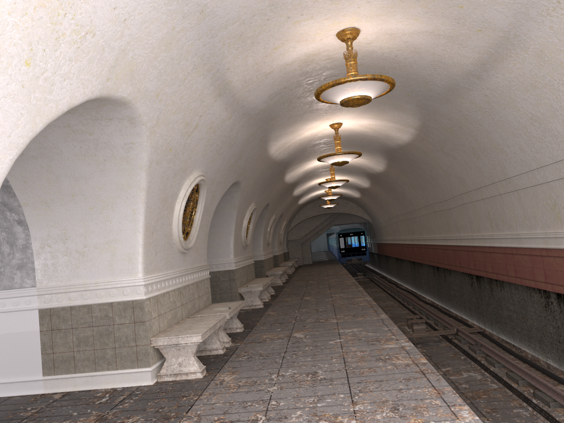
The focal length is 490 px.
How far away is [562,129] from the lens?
20.1 ft

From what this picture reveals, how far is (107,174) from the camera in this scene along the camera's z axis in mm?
5421

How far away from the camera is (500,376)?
26.1ft

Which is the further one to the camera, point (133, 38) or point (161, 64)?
point (161, 64)

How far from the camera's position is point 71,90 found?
353cm

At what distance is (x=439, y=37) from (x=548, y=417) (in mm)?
5016

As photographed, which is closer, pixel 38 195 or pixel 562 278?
pixel 38 195

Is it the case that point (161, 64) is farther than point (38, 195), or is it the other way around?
point (38, 195)

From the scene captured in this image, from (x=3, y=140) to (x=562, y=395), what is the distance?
6781 mm

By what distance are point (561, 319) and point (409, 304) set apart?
8.84 m

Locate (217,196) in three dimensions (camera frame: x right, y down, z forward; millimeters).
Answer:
(-1194, -282, 9090)

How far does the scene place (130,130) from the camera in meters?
4.96

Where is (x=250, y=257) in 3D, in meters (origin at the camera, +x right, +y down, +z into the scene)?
(-0.92, 1.34, 14.22)

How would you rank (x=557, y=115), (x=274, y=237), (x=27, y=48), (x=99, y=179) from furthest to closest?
(x=274, y=237) → (x=557, y=115) → (x=99, y=179) → (x=27, y=48)

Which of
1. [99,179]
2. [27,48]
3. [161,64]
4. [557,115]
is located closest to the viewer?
[27,48]

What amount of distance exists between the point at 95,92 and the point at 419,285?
1672 centimetres

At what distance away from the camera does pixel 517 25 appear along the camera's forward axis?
5164 millimetres

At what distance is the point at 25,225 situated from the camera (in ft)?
18.8

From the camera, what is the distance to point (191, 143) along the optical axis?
21.0 ft

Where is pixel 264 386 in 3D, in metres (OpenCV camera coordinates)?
(-0.18, 1.81, 5.04)

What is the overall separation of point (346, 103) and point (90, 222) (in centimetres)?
338

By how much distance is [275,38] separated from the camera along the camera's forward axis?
5.72 m

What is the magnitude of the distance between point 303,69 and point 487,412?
5.46 metres
